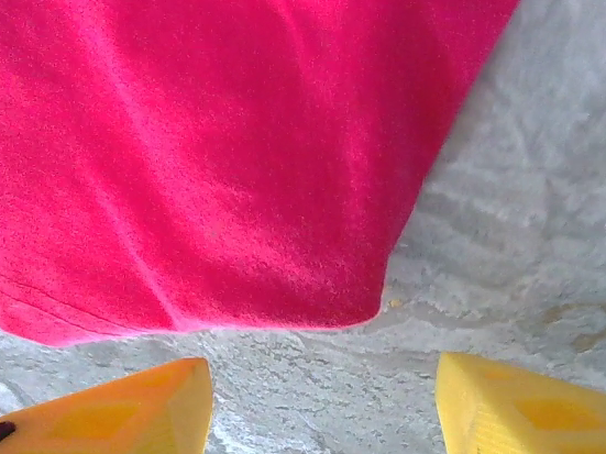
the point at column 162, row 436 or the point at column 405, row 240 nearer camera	point at column 162, row 436
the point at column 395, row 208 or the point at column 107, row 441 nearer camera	point at column 107, row 441
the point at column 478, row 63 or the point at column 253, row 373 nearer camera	point at column 478, row 63
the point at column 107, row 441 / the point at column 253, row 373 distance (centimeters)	7.8
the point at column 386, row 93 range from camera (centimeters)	8.7
